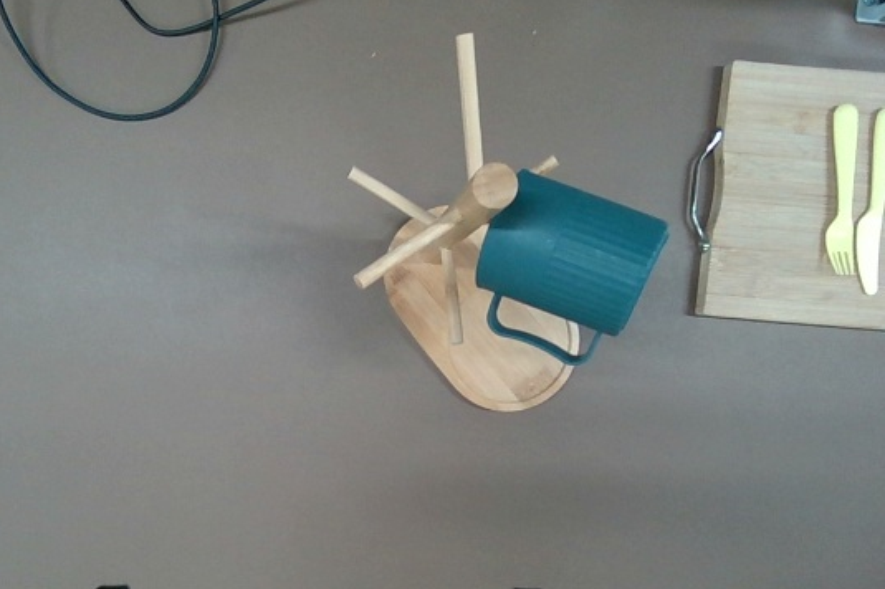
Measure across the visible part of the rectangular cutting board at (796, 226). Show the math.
Physical size ≈ 23.7 cm
Edges: (789, 321), (810, 68)
Size in pixels = √((810 - 789)² + (321 - 68)²) = 254 px
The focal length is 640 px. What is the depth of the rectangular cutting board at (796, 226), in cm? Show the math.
Depth = focal length × physical size / size in pixels = 640 × 23.7 / 254 = 59.7 cm
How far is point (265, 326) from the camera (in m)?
0.628
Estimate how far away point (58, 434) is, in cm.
63.3
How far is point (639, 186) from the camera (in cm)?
62.2
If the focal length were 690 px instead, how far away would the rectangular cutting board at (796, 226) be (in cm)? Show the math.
Depth = focal length × physical size / size in pixels = 690 × 23.7 / 254 = 64.4 cm
